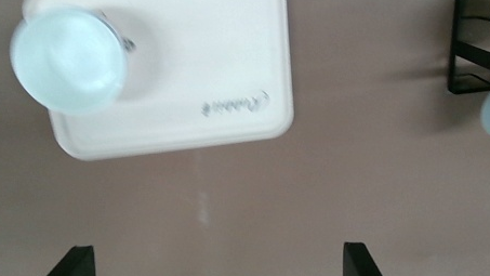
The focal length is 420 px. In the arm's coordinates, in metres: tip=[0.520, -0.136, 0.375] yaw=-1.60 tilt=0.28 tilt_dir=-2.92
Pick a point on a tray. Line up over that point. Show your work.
Tray: pixel (224, 62)
Where the gripper would land: (217, 38)
Error right in the image ≈ 0.008 m
Error up in the image ≈ -0.032 m
Image right, in the arm's axes = (cos(yaw), sin(yaw)) = (cos(-1.60), sin(-1.60)) = (-0.029, -1.000)
Image up, in the arm's axes = (-sin(yaw), cos(yaw)) = (1.000, -0.029)
Move = error right · image right + error up · image up = 0.008 · (-0.029, -1.000) + (-0.032) · (1.000, -0.029) = (-0.032, -0.007) m
Goal = tip + move = (0.520, -0.136) + (-0.032, -0.007) = (0.488, -0.143) m
Distance to move = √((-0.032)² + (-0.007)²) = 0.033 m
Lined up already (within 0.02 m)? 0.033 ≥ 0.02, so no
